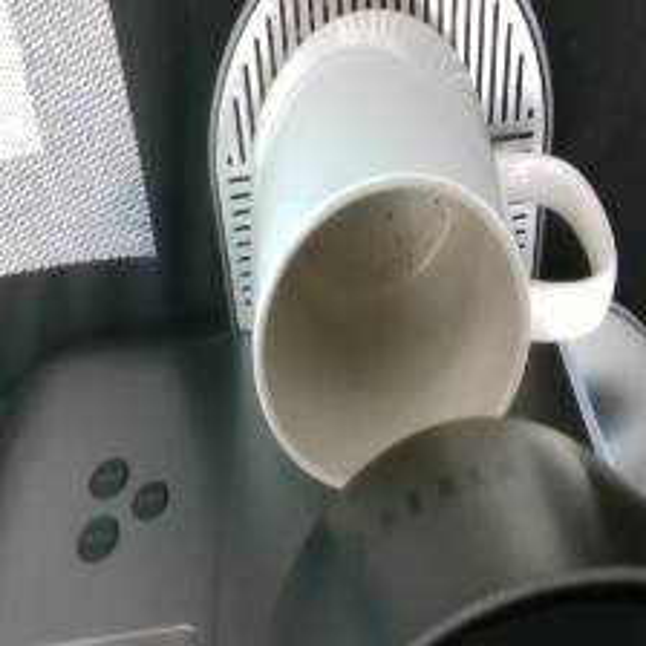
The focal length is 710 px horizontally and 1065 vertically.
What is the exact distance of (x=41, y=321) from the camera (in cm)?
36.4

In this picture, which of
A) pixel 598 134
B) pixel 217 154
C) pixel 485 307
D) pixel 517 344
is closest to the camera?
pixel 517 344

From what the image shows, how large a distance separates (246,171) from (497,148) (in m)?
0.110

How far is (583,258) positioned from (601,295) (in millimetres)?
98

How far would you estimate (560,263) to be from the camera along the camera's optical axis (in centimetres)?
34.5

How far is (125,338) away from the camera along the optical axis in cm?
35.4

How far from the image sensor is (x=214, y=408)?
318mm

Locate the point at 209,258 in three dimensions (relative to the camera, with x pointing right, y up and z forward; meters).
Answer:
(-0.061, 0.022, 0.349)

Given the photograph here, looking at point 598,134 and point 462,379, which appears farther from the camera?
point 598,134

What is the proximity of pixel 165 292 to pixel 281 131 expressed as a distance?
0.383 feet

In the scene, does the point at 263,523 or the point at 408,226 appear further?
the point at 408,226

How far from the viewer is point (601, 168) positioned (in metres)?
0.339

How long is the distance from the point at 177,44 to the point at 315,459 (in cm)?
13.9

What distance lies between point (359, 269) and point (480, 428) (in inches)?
7.07

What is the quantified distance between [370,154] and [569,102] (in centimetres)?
14.4

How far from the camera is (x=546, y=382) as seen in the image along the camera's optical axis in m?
0.304

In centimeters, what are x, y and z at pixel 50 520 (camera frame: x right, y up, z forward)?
(-11.5, -5.3, 29.0)

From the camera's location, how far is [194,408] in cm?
31.9

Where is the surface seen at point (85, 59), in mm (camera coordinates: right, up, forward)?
(-108, 77, 311)

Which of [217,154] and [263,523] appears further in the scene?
[217,154]

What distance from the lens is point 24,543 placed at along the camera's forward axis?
0.286 meters

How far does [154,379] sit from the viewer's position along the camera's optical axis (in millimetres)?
333

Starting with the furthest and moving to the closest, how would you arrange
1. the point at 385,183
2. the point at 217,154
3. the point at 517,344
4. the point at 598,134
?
the point at 598,134, the point at 217,154, the point at 517,344, the point at 385,183
